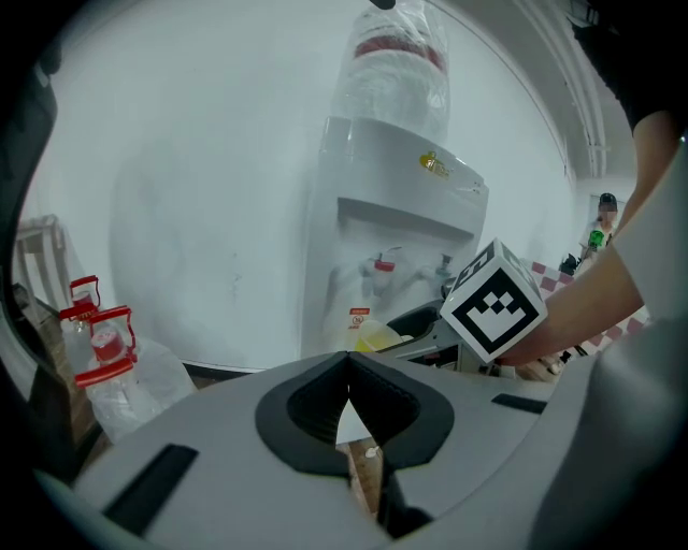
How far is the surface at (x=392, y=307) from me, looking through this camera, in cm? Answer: 27.3 centimetres
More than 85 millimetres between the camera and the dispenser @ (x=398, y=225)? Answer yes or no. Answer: yes
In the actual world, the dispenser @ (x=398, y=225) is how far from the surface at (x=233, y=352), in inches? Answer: 27.2 inches
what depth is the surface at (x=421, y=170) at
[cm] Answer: 17.0 centimetres
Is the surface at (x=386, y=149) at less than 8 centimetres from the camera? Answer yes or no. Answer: no
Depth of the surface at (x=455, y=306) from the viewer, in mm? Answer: 117 millimetres
